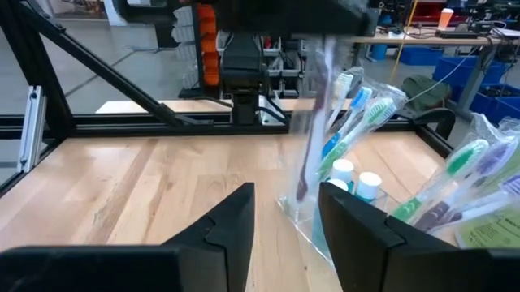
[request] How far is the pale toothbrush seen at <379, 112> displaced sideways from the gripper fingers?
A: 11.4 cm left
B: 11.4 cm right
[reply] B
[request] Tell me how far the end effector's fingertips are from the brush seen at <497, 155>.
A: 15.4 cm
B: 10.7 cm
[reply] A
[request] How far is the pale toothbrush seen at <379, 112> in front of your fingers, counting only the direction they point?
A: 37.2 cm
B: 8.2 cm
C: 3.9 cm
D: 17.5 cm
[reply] D
